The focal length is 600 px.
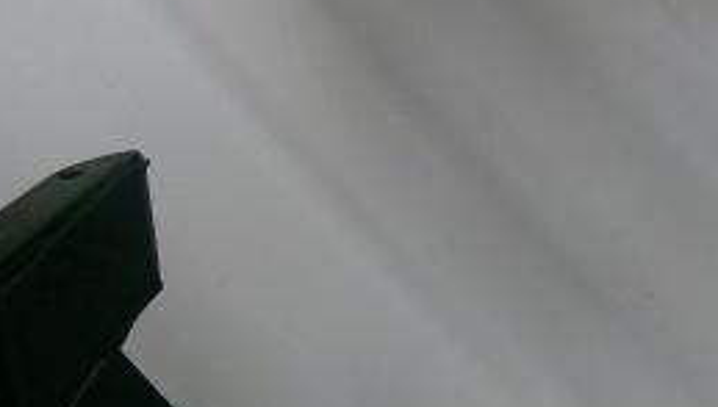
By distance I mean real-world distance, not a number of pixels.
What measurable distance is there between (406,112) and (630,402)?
149mm

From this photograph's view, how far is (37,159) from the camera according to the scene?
0.248 m

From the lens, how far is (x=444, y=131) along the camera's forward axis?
240mm

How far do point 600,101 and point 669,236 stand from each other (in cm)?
6.2

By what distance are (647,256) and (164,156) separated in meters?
0.199

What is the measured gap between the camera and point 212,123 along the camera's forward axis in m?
0.244

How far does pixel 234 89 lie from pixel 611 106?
0.500 feet

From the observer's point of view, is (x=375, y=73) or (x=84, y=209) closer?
(x=84, y=209)

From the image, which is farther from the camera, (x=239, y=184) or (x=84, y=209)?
(x=239, y=184)

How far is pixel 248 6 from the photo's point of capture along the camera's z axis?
24.0 centimetres

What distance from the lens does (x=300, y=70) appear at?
0.241 meters

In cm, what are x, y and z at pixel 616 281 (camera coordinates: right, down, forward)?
(10.5, 3.1, 24.1)

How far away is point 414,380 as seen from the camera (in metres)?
0.248

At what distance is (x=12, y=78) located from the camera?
0.807 ft

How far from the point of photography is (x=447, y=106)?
0.786ft

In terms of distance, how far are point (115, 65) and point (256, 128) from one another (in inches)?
2.44

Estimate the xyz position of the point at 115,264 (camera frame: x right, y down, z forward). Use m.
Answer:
(-0.031, 0.008, 0.080)

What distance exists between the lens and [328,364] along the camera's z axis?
0.817 ft

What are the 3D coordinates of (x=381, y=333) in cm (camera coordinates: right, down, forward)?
(0.9, 5.2, 24.8)

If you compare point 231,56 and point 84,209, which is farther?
point 231,56

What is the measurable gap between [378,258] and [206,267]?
0.069 meters
